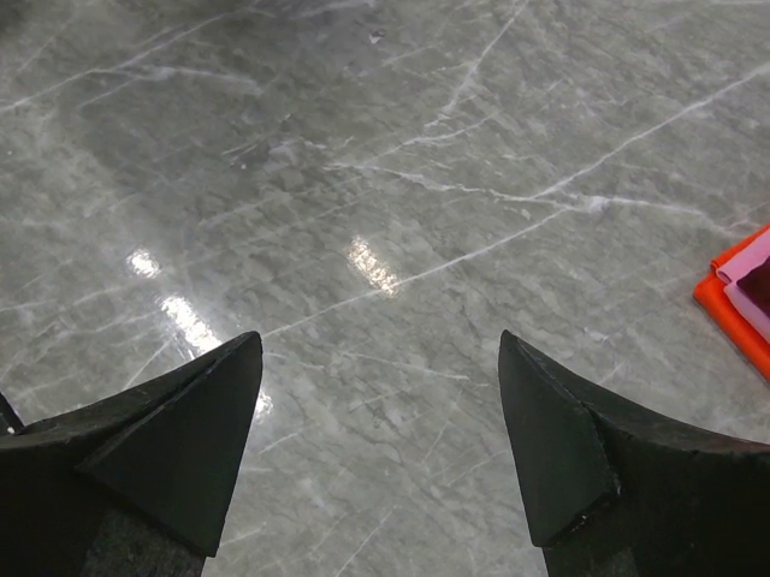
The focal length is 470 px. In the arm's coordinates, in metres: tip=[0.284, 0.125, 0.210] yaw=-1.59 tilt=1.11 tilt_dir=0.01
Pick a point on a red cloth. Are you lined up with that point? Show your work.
Red cloth: at (710, 291)
Spot straight below the gripper: (404, 376)
Offset right in the picture ≈ 0.216 m
Offset up in the picture ≈ 0.058 m
Picture right, in the arm's axes = (cos(yaw), sin(yaw)) = (cos(-1.59), sin(-1.59)) = (-0.019, -1.000)
Picture up, in the arm's axes = (-sin(yaw), cos(yaw)) = (1.000, -0.019)
Move = offset right × picture right + offset up × picture up = 0.216 × (-0.019, -1.000) + 0.058 × (1.000, -0.019) = (0.054, -0.217) m
Target = tip + move = (0.284, 0.125) + (0.054, -0.217) = (0.338, -0.092) m
Length of the move = √(0.054² + (-0.217)²) = 0.224 m
Lined up (within 0.02 m)? 0.224 ≥ 0.02, so no
